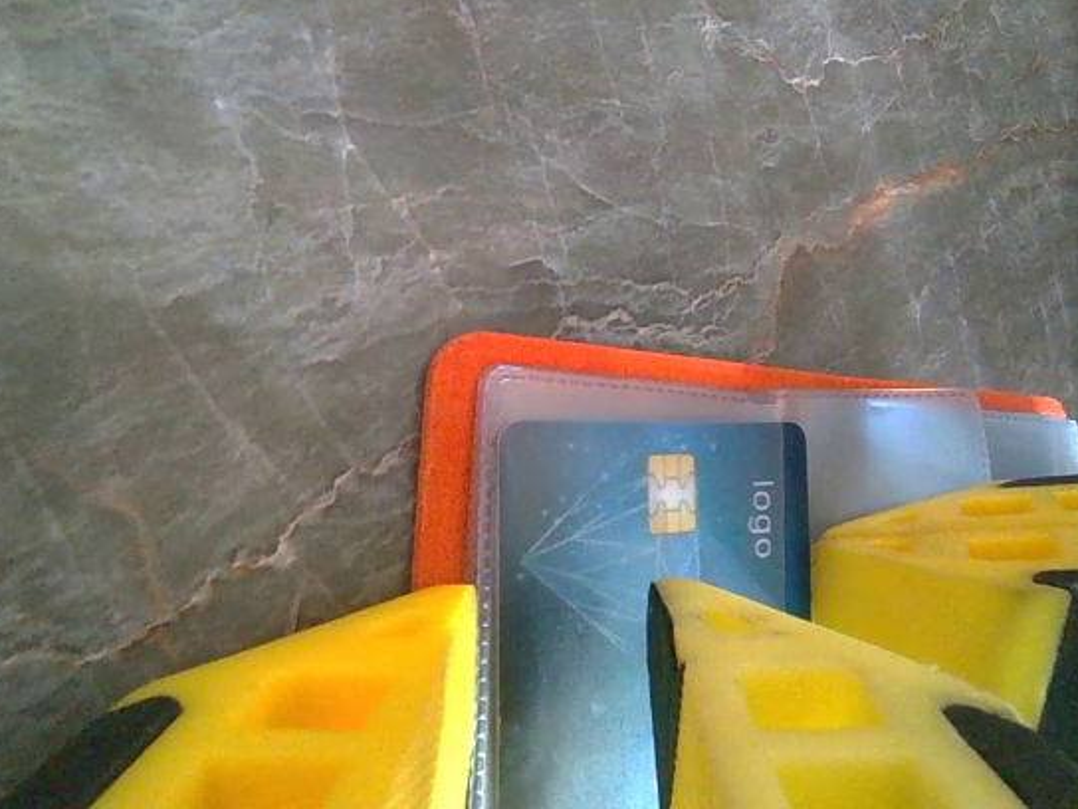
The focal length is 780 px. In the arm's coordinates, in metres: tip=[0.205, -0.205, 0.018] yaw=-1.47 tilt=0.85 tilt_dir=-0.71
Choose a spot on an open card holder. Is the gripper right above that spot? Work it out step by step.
Open card holder: pixel (444, 472)
Where the gripper would land: (529, 614)
Offset right in the picture: about -0.009 m
Offset up in the picture: about 0.018 m
Picture right, in the arm's axes = (cos(yaw), sin(yaw)) = (cos(-1.47), sin(-1.47)) = (0.101, -0.995)
Picture up, in the arm's axes = (-sin(yaw), cos(yaw)) = (0.995, 0.101)
Move = offset right * picture right + offset up * picture up = -0.009 * (0.101, -0.995) + 0.018 * (0.995, 0.101) = (0.017, 0.011) m
Target = tip + move = (0.205, -0.205) + (0.017, 0.011) = (0.222, -0.194) m
Distance to move = sqrt(0.017^2 + 0.011^2) = 0.02025 m
Lined up (within 0.02 m)? 0.02025 >= 0.02, so no
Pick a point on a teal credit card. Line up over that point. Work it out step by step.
Teal credit card: pixel (597, 512)
Where the gripper would land: (529, 614)
Offset right in the picture: about 0.011 m
Offset up in the picture: about 0.012 m
Picture right, in the arm's axes = (cos(yaw), sin(yaw)) = (cos(-1.47), sin(-1.47)) = (0.101, -0.995)
Picture up, in the arm's axes = (-sin(yaw), cos(yaw)) = (0.995, 0.101)
Move = offset right * picture right + offset up * picture up = 0.011 * (0.101, -0.995) + 0.012 * (0.995, 0.101) = (0.013, -0.010) m
Target = tip + move = (0.205, -0.205) + (0.013, -0.010) = (0.218, -0.215) m
Distance to move = sqrt(0.013^2 + (-0.010)^2) = 0.016 m
Lined up already (within 0.02 m)? 0.016 < 0.02, so yes
